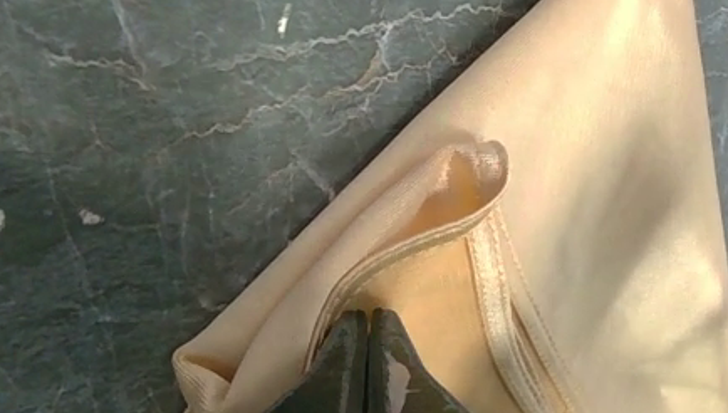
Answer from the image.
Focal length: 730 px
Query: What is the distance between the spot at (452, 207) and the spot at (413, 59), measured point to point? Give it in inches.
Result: 1.2in.
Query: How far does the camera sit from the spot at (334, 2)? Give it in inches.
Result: 5.2in.
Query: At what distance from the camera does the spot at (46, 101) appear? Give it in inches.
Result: 4.0in.
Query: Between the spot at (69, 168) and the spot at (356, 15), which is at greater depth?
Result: The spot at (356, 15).
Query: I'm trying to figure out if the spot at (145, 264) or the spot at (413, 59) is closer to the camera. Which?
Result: The spot at (145, 264).
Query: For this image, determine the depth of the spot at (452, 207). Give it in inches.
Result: 6.1in.
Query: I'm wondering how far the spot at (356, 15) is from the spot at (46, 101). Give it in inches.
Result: 2.3in.
